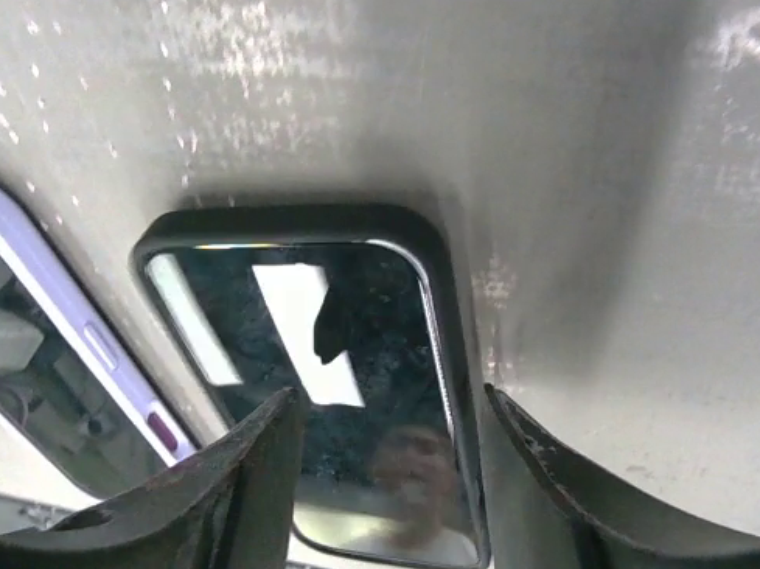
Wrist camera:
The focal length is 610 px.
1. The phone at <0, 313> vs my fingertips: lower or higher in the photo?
higher
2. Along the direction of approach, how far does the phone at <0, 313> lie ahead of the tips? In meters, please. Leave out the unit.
0.036
